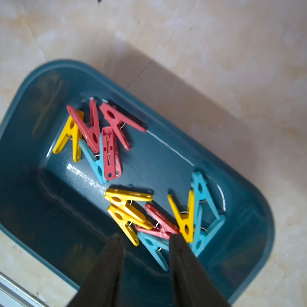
Quick one: depth of the spot at pixel (109, 120)?
A) 0.30 m
B) 0.19 m
B) 0.19 m
So is the tabletop at (269, 80) further from the camera than 0.11 m, would you say?
A) Yes
B) No
A) Yes
How far off is the tangled clothespins at (130, 210) from whoever took this picture?
A) 0.20 m
B) 0.04 m
C) 0.09 m
D) 0.02 m
A) 0.20 m
Checking: how far is the spot at pixel (303, 171) from my camera right now?
A) 0.13 m
B) 0.08 m
C) 0.20 m
C) 0.20 m
If you measured straight from the spot at pixel (292, 132) to the spot at pixel (215, 135) with a ruler, what would you get?
A) 0.18 m
B) 0.08 m
B) 0.08 m
Straight-line distance, the spot at pixel (286, 192) to the tabletop at (269, 80)?
A) 0.12 m
B) 0.34 m
C) 0.20 m
A) 0.12 m
Along the viewing direction, how far away is the spot at pixel (215, 135)?
A) 0.20 m
B) 0.04 m
C) 0.07 m
D) 0.12 m
A) 0.20 m
